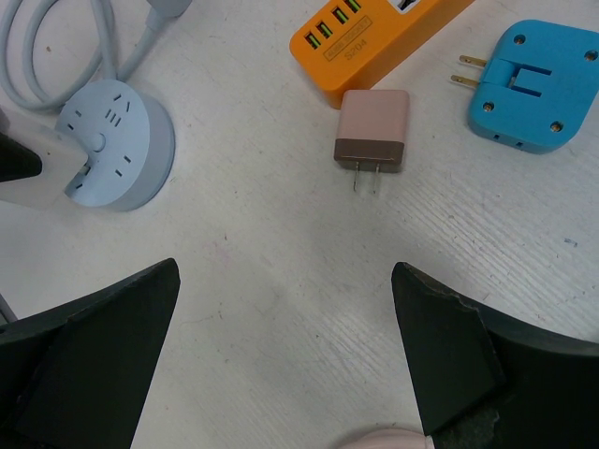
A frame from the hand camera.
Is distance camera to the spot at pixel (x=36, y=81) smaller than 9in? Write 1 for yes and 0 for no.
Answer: 0
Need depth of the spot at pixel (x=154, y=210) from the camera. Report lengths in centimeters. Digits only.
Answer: 29.5
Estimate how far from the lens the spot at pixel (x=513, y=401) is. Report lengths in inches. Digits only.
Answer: 2.6
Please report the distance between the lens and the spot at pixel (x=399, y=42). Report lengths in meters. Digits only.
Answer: 0.216
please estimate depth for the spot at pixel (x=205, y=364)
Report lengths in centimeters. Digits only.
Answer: 27.2
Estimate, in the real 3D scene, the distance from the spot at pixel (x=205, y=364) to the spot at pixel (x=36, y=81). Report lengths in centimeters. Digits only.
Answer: 31.4
